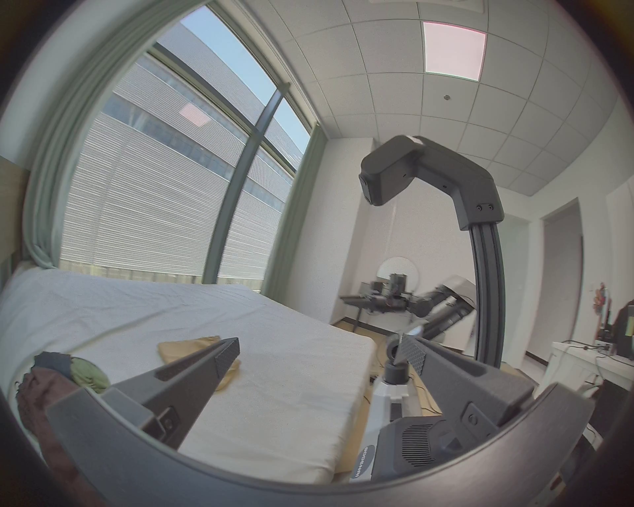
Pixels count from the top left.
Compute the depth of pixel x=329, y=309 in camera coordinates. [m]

2.18

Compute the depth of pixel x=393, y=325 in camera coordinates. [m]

2.54

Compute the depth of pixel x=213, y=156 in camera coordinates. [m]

1.33

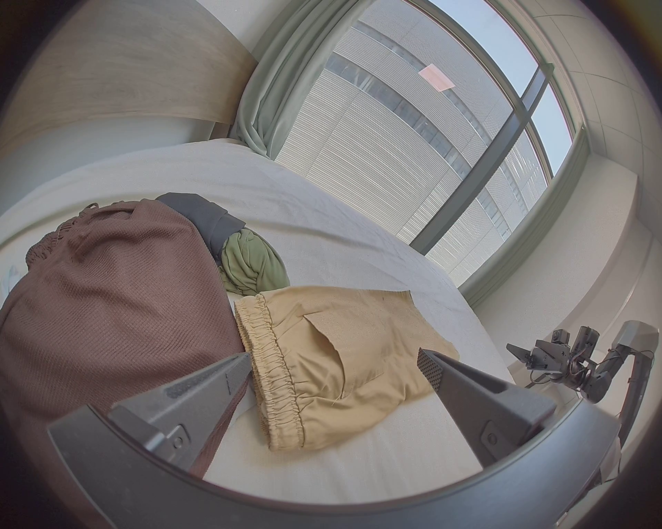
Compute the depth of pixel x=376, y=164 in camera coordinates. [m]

1.11

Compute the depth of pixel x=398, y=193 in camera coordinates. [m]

1.24

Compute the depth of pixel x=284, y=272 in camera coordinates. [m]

0.27

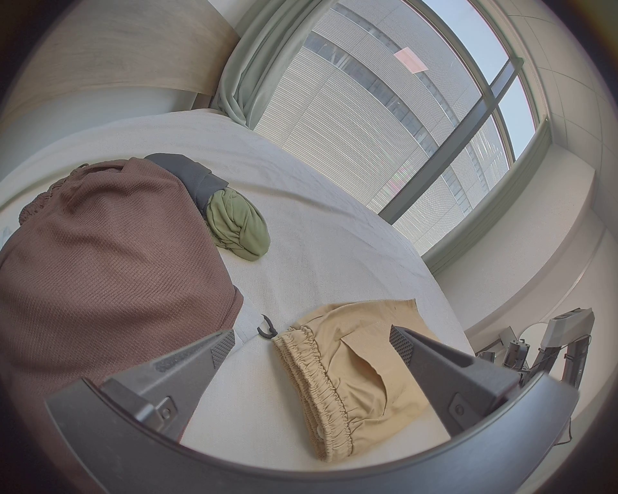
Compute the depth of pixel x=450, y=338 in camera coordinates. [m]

0.52

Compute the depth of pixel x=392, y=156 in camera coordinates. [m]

1.16

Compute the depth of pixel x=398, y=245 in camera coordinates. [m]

0.97

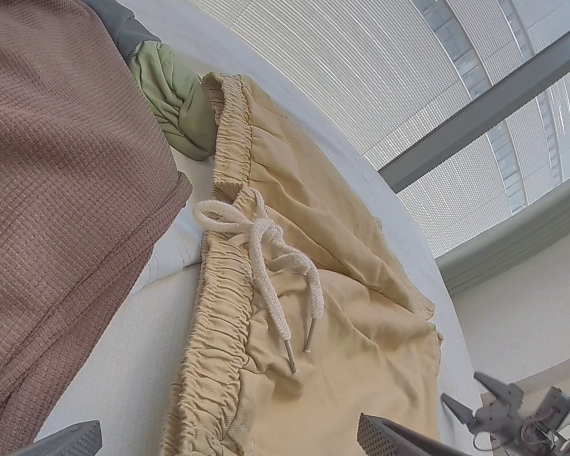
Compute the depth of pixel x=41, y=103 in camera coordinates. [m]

0.09

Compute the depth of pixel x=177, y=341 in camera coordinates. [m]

0.13

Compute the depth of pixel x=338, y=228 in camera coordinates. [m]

0.25

